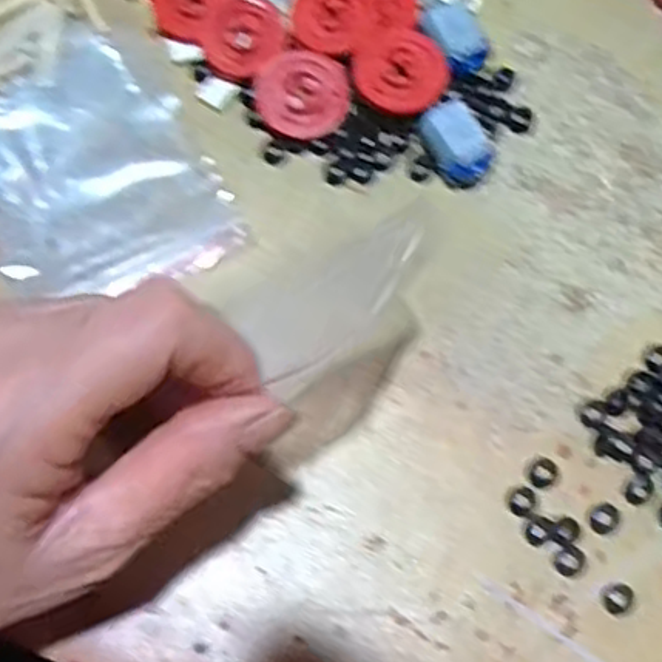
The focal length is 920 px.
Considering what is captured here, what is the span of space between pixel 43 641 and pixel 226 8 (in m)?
0.232

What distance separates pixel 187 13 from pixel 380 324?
13.8 cm

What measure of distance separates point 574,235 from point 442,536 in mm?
118

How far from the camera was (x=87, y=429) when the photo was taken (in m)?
0.197

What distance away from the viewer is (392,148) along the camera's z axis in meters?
0.342

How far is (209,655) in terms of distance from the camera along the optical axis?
0.934 feet

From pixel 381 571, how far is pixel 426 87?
0.558 ft

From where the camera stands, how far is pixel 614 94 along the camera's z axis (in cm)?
35.7

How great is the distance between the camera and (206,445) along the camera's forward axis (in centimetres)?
21.8

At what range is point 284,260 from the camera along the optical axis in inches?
12.90

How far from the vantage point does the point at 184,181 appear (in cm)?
33.4

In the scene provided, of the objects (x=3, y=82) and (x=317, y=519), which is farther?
(x=3, y=82)

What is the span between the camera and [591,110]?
35.4cm

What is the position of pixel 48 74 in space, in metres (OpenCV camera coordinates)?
(-0.106, -0.096, 0.338)

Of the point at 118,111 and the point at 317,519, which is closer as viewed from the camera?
the point at 317,519

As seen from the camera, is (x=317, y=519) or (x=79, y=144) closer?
(x=317, y=519)

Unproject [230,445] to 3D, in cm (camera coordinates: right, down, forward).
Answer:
(-2.4, 2.7, 21.8)

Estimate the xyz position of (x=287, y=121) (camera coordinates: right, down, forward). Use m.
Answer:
(-0.016, -0.076, 0.335)

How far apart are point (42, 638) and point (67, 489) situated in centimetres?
9.5

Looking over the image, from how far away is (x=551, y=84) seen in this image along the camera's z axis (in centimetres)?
35.5

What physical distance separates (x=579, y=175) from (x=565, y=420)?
0.299 feet
